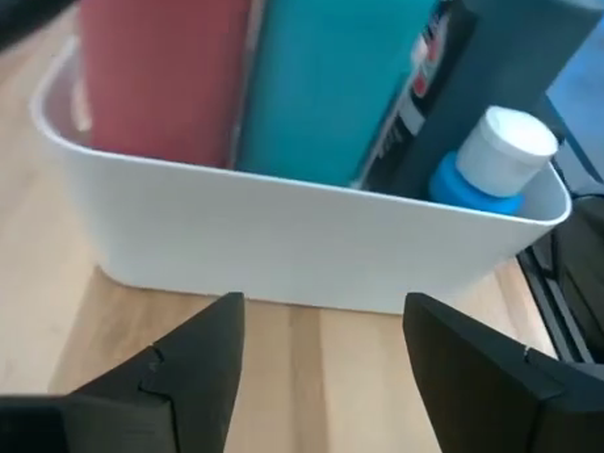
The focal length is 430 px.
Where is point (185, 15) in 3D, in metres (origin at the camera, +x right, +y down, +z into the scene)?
(-0.031, -0.057, 0.114)

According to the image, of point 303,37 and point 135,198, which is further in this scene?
point 135,198

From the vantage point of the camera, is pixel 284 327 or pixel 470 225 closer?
pixel 470 225

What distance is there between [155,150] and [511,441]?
127 mm

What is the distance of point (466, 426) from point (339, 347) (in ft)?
0.40

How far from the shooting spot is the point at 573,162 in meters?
2.14

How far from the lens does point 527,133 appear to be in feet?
0.52

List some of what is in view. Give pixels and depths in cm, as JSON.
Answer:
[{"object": "red bottle", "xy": [167, 70], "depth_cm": 12.5}]

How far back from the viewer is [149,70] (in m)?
0.12

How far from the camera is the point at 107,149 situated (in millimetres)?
145

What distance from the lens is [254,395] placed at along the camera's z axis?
0.17 metres

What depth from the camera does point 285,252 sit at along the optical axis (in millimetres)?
170

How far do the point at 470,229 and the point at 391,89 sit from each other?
59 mm

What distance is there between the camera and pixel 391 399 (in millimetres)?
187

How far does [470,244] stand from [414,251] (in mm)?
21

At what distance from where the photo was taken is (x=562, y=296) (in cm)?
25.4

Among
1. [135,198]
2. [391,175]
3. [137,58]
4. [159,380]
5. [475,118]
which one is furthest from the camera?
[391,175]

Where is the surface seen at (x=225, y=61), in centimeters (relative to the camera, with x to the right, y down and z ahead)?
(-2.3, -5.0, 12.9)
